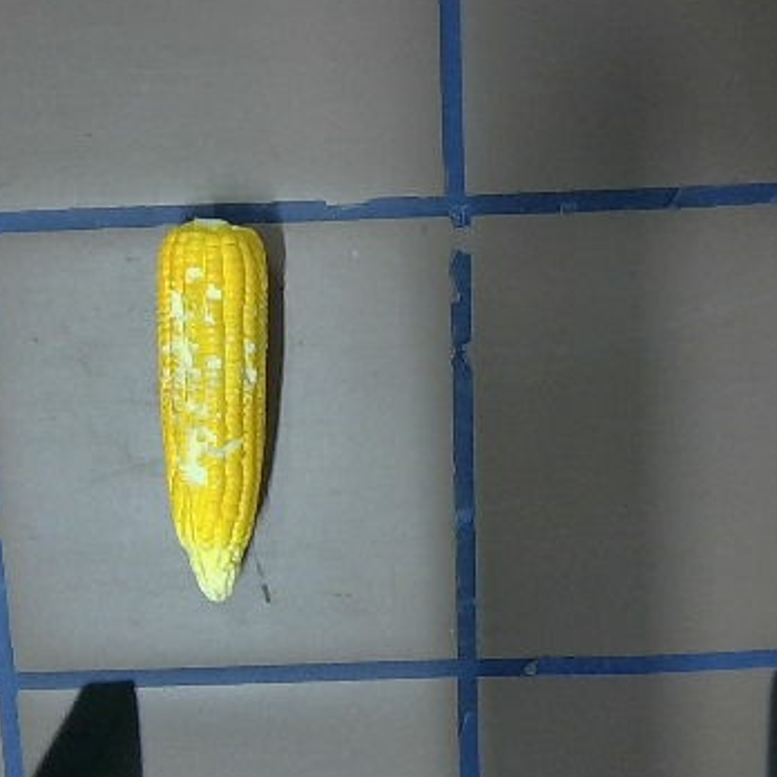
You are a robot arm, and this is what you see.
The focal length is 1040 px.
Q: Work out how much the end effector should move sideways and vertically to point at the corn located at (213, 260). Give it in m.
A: Approximately 0.081 m left and 0.055 m up.
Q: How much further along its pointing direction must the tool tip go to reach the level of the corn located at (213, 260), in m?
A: Looks like 0.298 m.
